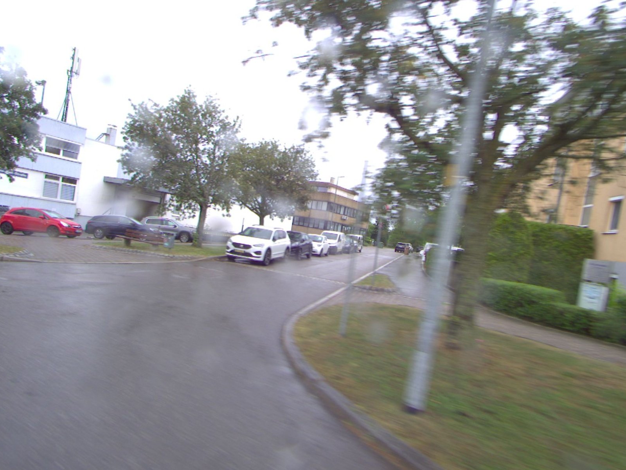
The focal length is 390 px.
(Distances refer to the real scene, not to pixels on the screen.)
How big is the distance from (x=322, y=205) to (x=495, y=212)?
214 feet

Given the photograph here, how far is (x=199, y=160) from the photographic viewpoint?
19.4 metres

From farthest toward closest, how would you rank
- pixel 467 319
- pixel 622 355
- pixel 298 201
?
pixel 298 201, pixel 622 355, pixel 467 319

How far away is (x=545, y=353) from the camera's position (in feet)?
17.2

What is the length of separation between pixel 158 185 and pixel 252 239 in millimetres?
4824

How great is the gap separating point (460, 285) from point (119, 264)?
10.8 metres

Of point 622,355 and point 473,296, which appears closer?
point 473,296

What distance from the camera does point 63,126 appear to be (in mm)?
30288

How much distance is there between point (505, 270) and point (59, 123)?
32709mm

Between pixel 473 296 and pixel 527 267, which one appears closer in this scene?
pixel 473 296

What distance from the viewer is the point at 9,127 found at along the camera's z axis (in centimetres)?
1224

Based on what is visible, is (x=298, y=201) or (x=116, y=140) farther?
(x=116, y=140)

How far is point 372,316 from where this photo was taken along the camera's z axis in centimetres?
736

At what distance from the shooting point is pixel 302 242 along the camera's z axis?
876 inches

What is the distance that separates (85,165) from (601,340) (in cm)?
3549

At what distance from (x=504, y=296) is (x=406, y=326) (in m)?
6.31

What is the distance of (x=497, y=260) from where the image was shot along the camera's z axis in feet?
44.2

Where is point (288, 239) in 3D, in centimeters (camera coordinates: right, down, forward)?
(-127, 25, 1976)

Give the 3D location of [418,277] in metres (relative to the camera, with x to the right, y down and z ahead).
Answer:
(5.79, 2.24, 21.25)

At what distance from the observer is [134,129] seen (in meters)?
17.3

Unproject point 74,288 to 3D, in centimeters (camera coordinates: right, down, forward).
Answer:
(-481, 103, 766)

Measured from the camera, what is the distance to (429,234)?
4.22 meters

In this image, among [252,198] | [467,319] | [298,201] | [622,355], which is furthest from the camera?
[298,201]
